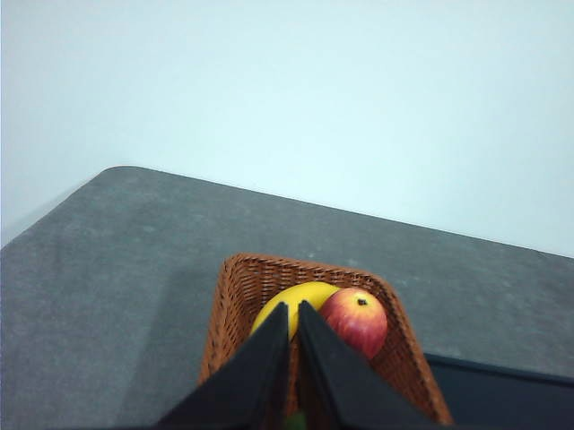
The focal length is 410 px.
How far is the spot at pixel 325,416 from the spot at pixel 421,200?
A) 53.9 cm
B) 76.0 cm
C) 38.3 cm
B
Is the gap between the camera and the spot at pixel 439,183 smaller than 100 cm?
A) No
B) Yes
B
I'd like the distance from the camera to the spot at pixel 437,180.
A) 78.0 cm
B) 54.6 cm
A
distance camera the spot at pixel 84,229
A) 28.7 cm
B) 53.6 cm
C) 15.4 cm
B
